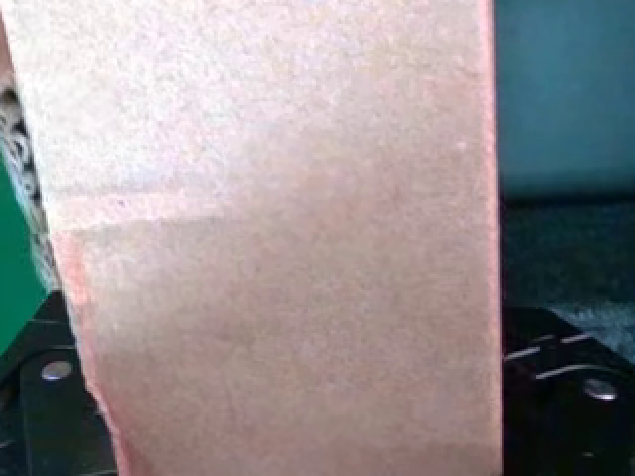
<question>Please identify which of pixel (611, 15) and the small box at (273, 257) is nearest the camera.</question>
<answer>small box at (273, 257)</answer>
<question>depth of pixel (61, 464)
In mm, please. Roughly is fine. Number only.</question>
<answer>104</answer>
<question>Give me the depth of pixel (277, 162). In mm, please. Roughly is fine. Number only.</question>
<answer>105</answer>
